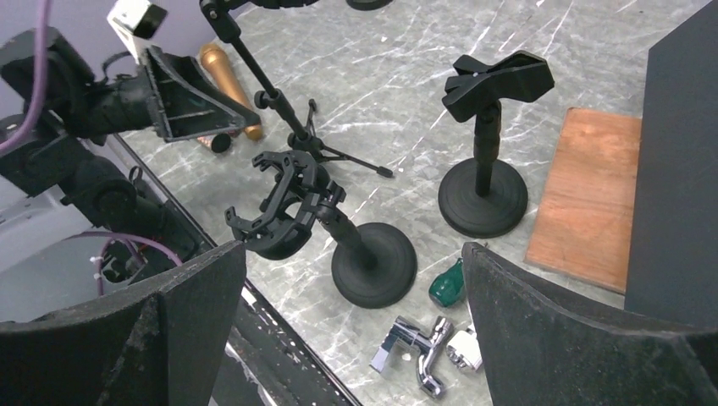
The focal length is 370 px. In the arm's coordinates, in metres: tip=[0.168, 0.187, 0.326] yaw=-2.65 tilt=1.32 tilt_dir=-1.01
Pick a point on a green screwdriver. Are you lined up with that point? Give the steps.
Green screwdriver: pixel (447, 285)
Where the gripper would land if it went straight down: (430, 329)
Gap right in the picture: about 0.025 m
Gap up in the picture: about 0.043 m
Picture right, in the arm's axes = (cos(yaw), sin(yaw)) = (cos(-2.65), sin(-2.65)) = (-0.882, -0.472)
Picture up, in the arm's axes = (-sin(yaw), cos(yaw)) = (0.472, -0.882)
Move = gap right * picture right + gap up * picture up = 0.025 * (-0.882, -0.472) + 0.043 * (0.472, -0.882) = (-0.002, -0.050) m
New position = tip + move = (0.168, 0.187) + (-0.002, -0.050) = (0.166, 0.137) m
Length of the move = sqrt((-0.002)^2 + (-0.050)^2) = 0.050 m
Lined up (within 0.02 m)? 0.050 >= 0.02, so no
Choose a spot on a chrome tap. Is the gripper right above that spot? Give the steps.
Chrome tap: pixel (405, 334)
Where the gripper would land if it went straight down: (430, 329)
Gap right in the picture: about -0.026 m
Gap up in the picture: about -0.008 m
Picture right, in the arm's axes = (cos(yaw), sin(yaw)) = (cos(-2.65), sin(-2.65)) = (-0.882, -0.472)
Picture up, in the arm's axes = (-sin(yaw), cos(yaw)) = (0.472, -0.882)
Move = gap right * picture right + gap up * picture up = -0.026 * (-0.882, -0.472) + (-0.008) * (0.472, -0.882) = (0.019, 0.019) m
New position = tip + move = (0.168, 0.187) + (0.019, 0.019) = (0.187, 0.206) m
Length of the move = sqrt(0.019^2 + 0.019^2) = 0.027 m
Lined up (within 0.02 m)? 0.027 >= 0.02, so no
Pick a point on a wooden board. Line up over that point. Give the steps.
Wooden board: pixel (579, 244)
Where the gripper would land if it went straight down: (430, 329)
Gap right in the picture: about 0.175 m
Gap up in the picture: about 0.085 m
Picture right, in the arm's axes = (cos(yaw), sin(yaw)) = (cos(-2.65), sin(-2.65)) = (-0.882, -0.472)
Picture up, in the arm's axes = (-sin(yaw), cos(yaw)) = (0.472, -0.882)
Move = gap right * picture right + gap up * picture up = 0.175 * (-0.882, -0.472) + 0.085 * (0.472, -0.882) = (-0.114, -0.158) m
New position = tip + move = (0.168, 0.187) + (-0.114, -0.158) = (0.054, 0.029) m
Length of the move = sqrt((-0.114)^2 + (-0.158)^2) = 0.195 m
Lined up before moving (within 0.02 m)? 0.195 >= 0.02, so no
